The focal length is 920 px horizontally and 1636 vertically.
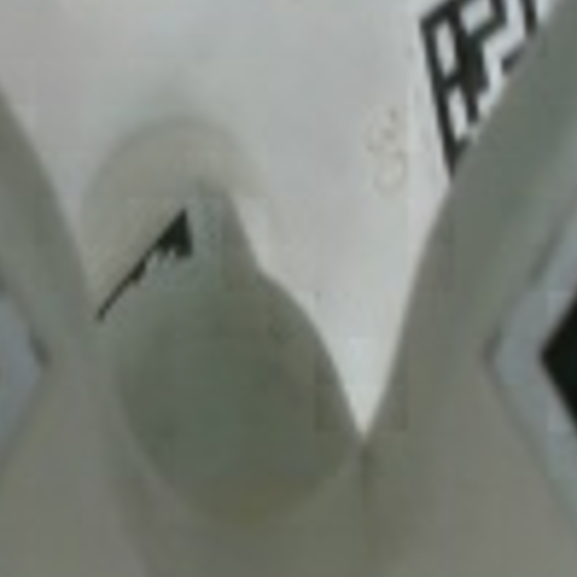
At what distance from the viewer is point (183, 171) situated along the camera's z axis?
0.17 metres

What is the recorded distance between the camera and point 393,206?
18.2 cm

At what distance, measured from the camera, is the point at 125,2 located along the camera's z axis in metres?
0.17

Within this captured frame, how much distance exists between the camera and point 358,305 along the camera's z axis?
7.26 inches

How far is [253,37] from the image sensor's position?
171 millimetres

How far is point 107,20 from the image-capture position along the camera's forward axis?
16.5 cm

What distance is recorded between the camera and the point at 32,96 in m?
0.16

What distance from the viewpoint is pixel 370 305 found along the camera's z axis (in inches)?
7.27

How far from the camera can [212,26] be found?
0.556ft
